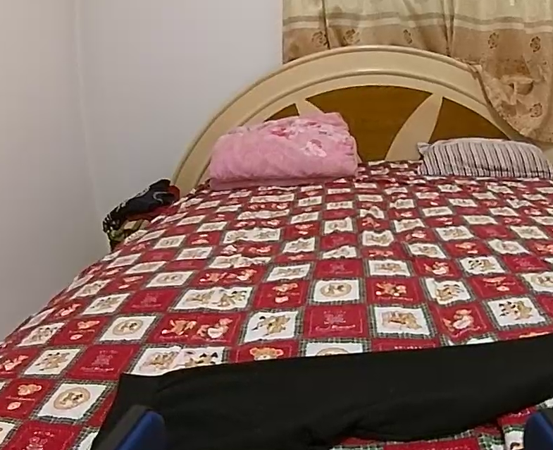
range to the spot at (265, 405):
39.1 cm
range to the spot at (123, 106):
194.5 cm
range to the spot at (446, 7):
157.2 cm
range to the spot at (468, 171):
139.2 cm
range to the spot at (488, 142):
146.1 cm
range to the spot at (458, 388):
35.8 cm
